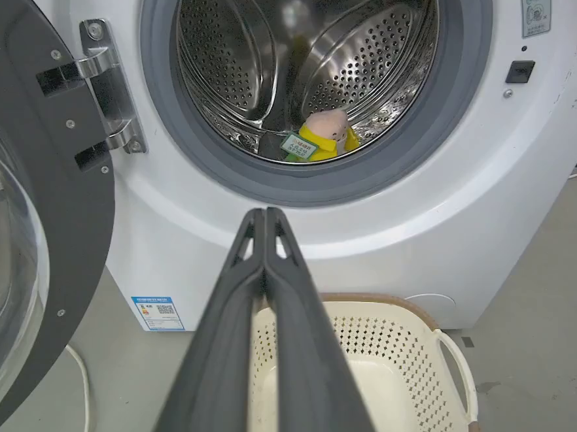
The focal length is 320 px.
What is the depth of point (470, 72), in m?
0.307
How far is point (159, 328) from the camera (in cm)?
59.6
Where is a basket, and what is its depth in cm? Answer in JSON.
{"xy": [390, 335], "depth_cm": 52.6}
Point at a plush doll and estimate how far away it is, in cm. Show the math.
Position in the image: (326, 139)
Edge pixels: (283, 148), (350, 126)
Apparent size = sqrt((350 - 283)^2 + (148 - 126)^2) = 71 px
Actual size ≈ 11.4 cm
Distance from the camera = focal length * actual size / apparent size = 320 * 11.4 / 71 = 51.4 cm
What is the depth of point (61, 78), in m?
0.277
